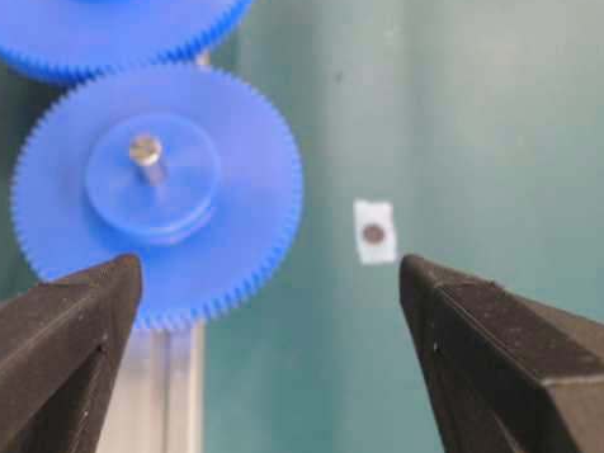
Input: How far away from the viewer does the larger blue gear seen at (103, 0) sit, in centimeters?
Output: 38
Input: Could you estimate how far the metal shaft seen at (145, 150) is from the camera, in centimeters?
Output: 32
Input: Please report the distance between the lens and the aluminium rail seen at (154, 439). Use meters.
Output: 0.34
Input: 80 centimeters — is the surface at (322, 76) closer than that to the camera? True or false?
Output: true
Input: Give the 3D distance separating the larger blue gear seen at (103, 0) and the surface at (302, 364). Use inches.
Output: 8
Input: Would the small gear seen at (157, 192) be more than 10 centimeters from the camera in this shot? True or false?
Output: true
